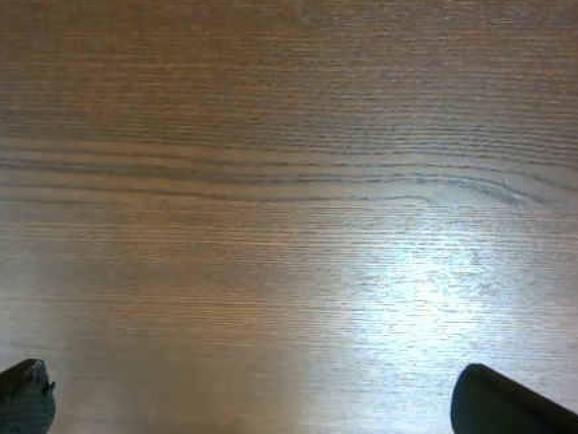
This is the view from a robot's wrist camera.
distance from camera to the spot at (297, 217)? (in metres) Somewhere near 0.242 m.
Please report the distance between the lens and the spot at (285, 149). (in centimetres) Somewhere near 22.4 cm.
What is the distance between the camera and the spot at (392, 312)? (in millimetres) About 275 mm.
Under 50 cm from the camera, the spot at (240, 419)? Yes.
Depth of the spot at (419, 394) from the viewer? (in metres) Maybe 0.309 m.
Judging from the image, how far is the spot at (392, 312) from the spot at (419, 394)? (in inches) It's about 3.1 in.
